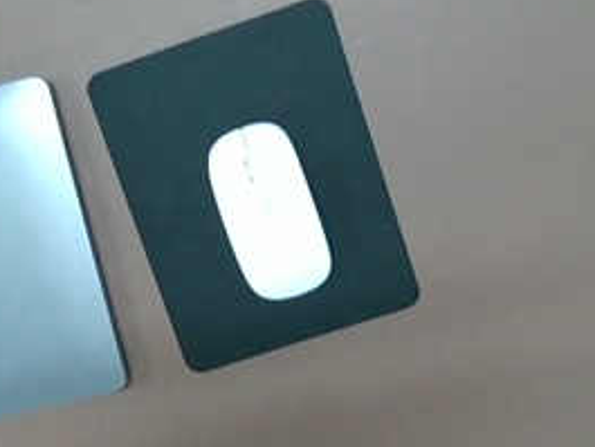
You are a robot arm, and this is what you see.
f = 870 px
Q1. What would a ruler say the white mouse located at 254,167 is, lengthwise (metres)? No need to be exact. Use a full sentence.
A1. A ruler laid along the white mouse located at 254,167 would read about 0.11 metres.

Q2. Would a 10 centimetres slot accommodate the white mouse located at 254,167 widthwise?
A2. yes

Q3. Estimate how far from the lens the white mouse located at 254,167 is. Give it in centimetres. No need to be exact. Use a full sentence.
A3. The camera is separated from the white mouse located at 254,167 by 56 centimetres.

